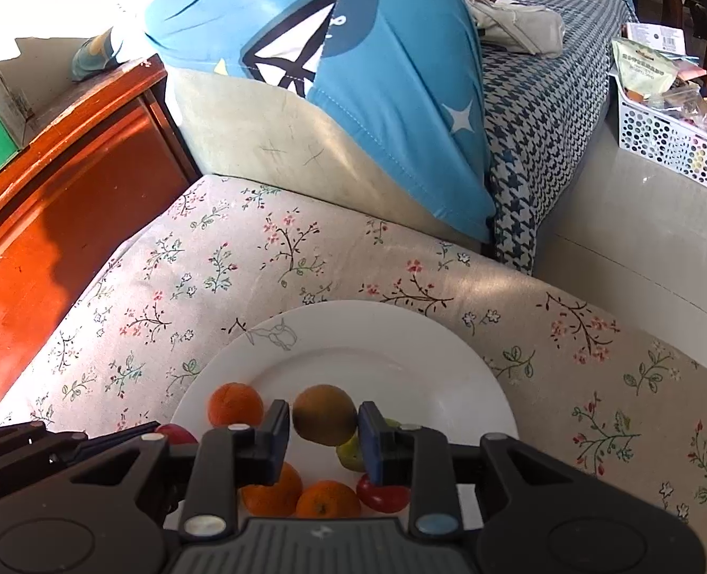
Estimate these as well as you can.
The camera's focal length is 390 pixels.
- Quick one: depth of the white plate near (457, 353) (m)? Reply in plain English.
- I'd say 0.207 meters.
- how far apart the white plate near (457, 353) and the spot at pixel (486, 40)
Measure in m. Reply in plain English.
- It comes to 0.397 meters.
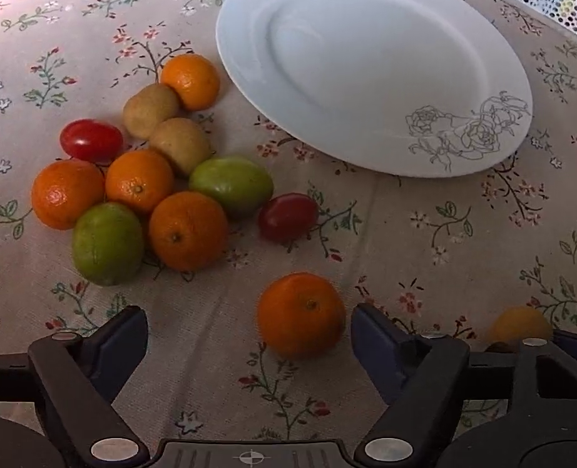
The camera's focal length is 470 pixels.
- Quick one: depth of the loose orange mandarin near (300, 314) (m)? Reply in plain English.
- I'd say 0.161 meters.
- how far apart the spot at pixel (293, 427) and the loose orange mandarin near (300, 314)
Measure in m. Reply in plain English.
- It comes to 0.043 meters.
